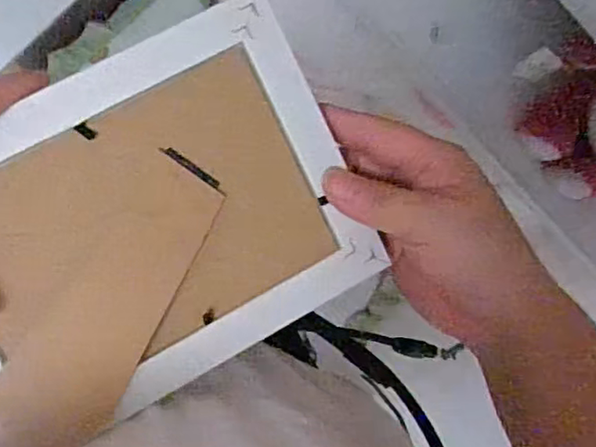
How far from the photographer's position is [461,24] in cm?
69.4

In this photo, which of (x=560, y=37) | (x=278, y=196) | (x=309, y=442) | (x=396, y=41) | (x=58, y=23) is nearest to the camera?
(x=309, y=442)

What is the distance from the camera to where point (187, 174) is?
0.871ft

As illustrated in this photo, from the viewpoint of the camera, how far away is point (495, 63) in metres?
0.712

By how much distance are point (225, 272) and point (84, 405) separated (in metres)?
0.083

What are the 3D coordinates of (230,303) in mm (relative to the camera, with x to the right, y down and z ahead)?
(-31, 36, 276)

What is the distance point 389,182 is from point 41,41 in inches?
36.81

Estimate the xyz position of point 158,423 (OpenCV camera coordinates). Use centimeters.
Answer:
(-5.9, 8.4, 25.4)

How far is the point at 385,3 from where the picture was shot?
737 millimetres

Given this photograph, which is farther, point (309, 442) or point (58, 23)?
point (58, 23)

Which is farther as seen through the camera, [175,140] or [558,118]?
[558,118]

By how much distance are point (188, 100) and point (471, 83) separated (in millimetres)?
531

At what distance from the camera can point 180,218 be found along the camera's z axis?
0.869ft

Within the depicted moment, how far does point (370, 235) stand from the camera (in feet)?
0.951

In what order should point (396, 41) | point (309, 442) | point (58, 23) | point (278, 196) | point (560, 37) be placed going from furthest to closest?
point (58, 23) → point (396, 41) → point (560, 37) → point (278, 196) → point (309, 442)

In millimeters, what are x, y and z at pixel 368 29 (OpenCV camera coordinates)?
(81, -231, 763)

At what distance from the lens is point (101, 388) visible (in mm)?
252

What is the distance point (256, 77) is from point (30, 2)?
0.901 metres

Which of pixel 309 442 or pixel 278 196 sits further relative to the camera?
pixel 278 196

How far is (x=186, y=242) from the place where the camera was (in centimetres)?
26.6

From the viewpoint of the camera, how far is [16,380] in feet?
0.797

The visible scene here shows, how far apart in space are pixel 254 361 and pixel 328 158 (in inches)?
4.47
